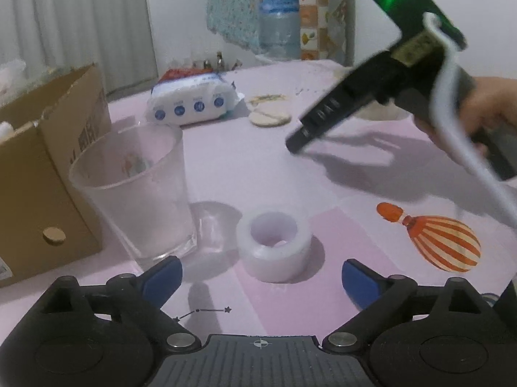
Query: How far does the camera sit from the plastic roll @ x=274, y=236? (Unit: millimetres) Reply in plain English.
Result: Measured from the camera, the plastic roll @ x=274, y=236 is 181 millimetres away.
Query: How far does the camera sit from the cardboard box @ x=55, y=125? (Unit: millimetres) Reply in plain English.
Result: Measured from the camera, the cardboard box @ x=55, y=125 is 142 millimetres away.
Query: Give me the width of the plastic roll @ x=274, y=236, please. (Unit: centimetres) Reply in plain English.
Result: The plastic roll @ x=274, y=236 has a width of 4.2 centimetres.
